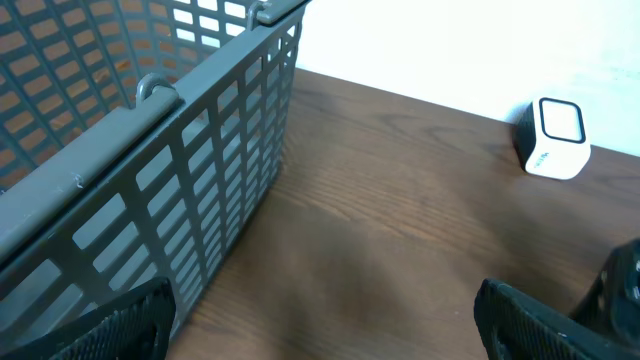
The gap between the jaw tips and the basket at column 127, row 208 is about 4 in.
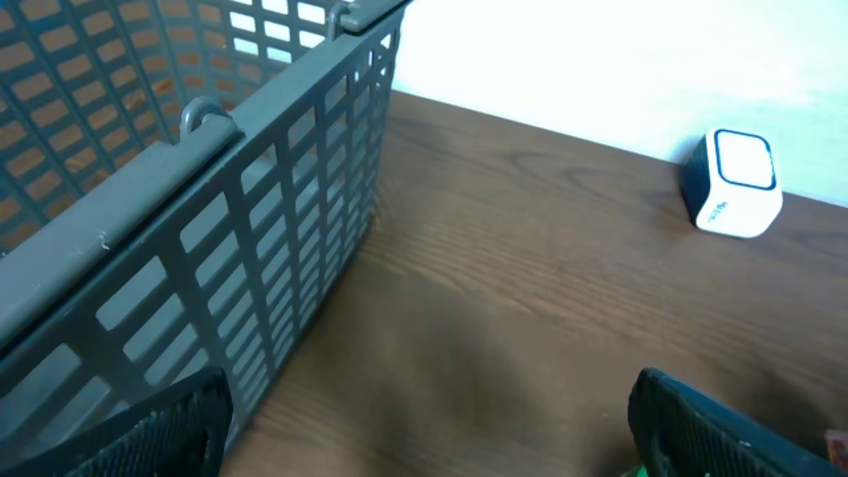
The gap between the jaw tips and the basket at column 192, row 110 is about 4 in.
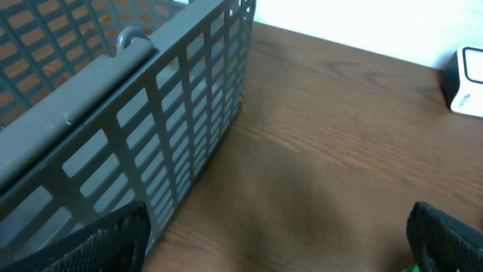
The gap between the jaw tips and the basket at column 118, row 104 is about 4 in.
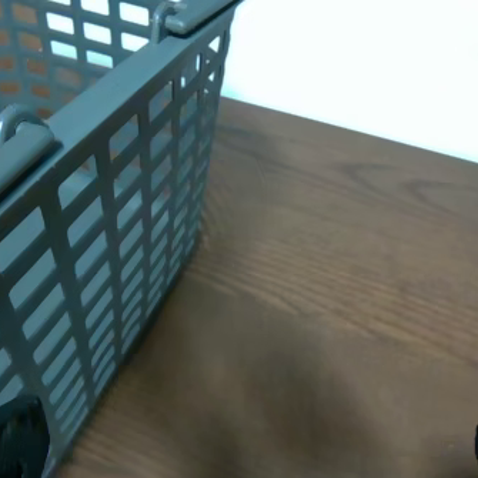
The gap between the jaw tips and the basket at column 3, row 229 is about 4 in.
